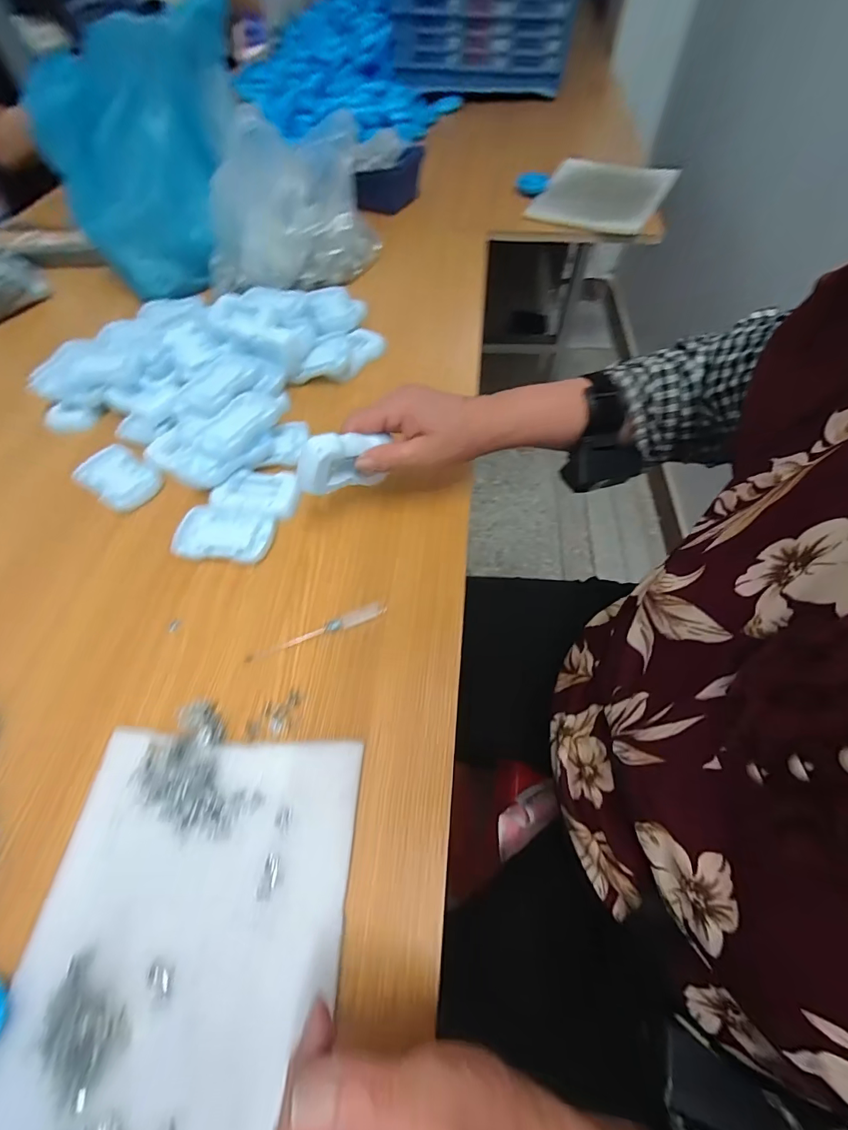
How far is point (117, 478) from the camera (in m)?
0.452
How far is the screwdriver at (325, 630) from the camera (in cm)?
36.1
